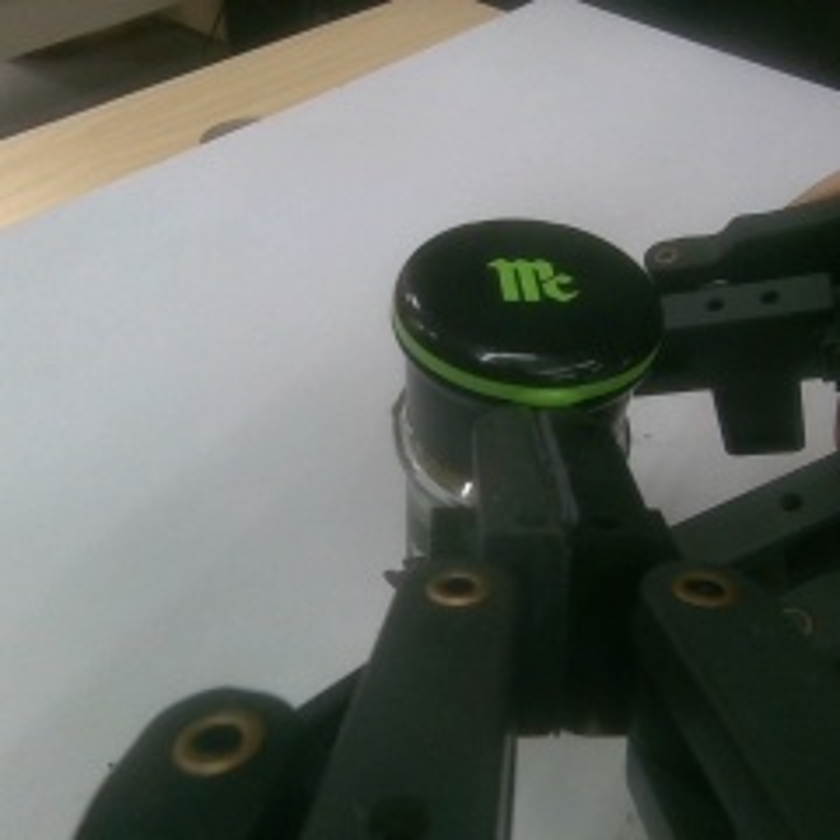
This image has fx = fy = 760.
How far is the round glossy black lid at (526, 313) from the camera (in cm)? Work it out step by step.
Actual size ≈ 3.3 cm
Endpoints: (393, 313), (659, 313)
Size in the image = 659 - 393 = 266 px
Distance from the camera = focal length × actual size / size in the image = 760 × 3.3 / 266 = 9.4 cm
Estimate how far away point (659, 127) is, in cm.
39.2
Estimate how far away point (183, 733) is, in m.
0.06
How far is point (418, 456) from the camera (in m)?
0.11
